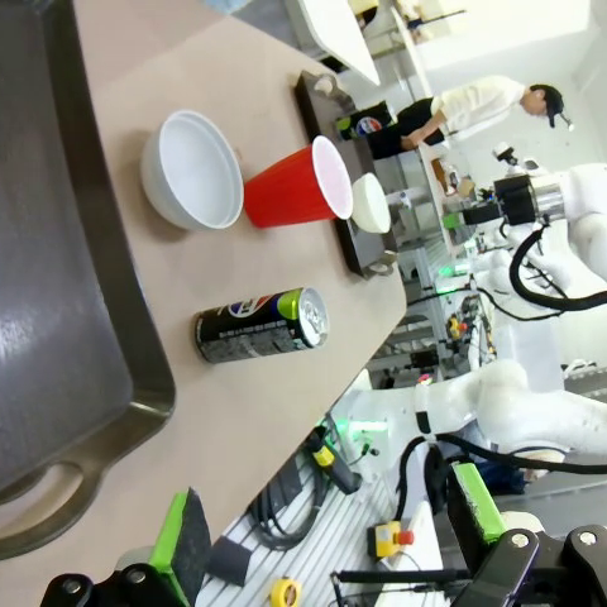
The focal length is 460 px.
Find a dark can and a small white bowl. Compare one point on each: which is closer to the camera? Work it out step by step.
Dark can: at (288, 321), depth ≈ 37.5 cm
Small white bowl: at (190, 170), depth ≈ 43.4 cm
Comparison: 37.5 < 43.4
Closer to the camera: dark can
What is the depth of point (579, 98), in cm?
340.0
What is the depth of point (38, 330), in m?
0.28
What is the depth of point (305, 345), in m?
0.38
